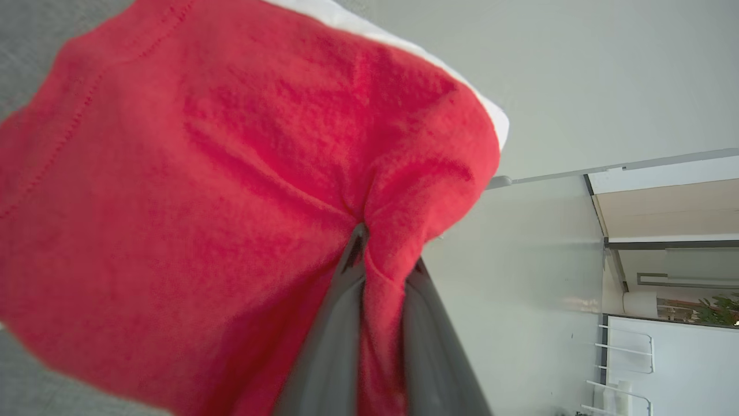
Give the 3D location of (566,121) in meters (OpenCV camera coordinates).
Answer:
(0.427, -0.185, 0.608)

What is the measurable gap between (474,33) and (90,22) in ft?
1.922

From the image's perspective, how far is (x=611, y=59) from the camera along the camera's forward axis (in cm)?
48.4

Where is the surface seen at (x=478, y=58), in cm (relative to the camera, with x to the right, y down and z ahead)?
(22.3, -30.0, 57.2)

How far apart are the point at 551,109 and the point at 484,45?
20.2cm

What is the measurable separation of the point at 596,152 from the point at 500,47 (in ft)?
1.113

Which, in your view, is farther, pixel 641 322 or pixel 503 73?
pixel 641 322

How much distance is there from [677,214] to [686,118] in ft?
10.273

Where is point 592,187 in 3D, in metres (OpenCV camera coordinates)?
(2.189, -0.186, 2.741)

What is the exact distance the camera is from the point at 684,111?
49.7 cm

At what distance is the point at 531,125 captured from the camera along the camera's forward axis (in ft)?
2.127

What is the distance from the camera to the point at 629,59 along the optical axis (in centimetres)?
47.1

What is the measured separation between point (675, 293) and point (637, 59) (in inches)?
174.41

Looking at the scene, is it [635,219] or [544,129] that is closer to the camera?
[544,129]

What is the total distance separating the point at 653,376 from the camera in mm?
2422

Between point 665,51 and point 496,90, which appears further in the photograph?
point 496,90

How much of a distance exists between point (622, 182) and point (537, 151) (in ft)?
8.731

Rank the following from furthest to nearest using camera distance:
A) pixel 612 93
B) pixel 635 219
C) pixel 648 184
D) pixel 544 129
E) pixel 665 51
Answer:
1. pixel 635 219
2. pixel 648 184
3. pixel 544 129
4. pixel 612 93
5. pixel 665 51

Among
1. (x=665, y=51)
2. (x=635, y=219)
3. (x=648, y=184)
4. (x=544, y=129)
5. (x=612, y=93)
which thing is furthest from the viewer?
(x=635, y=219)

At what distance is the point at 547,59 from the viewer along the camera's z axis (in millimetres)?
526

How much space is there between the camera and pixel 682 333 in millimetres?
2456

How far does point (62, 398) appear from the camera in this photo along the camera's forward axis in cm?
10.8

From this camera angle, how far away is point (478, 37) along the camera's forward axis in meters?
0.540
